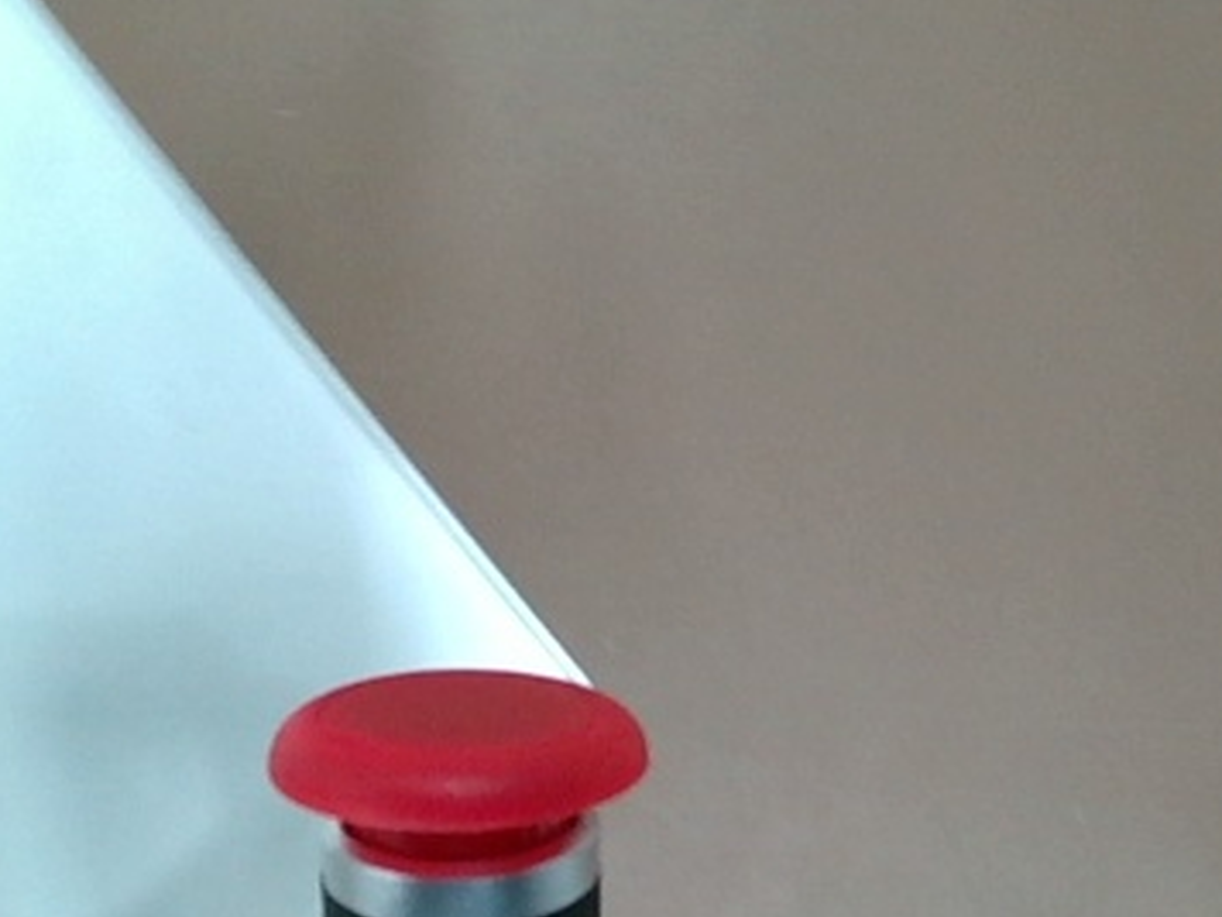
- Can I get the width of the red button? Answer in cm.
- 3.9 centimetres
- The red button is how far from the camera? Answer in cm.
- 13.1 centimetres
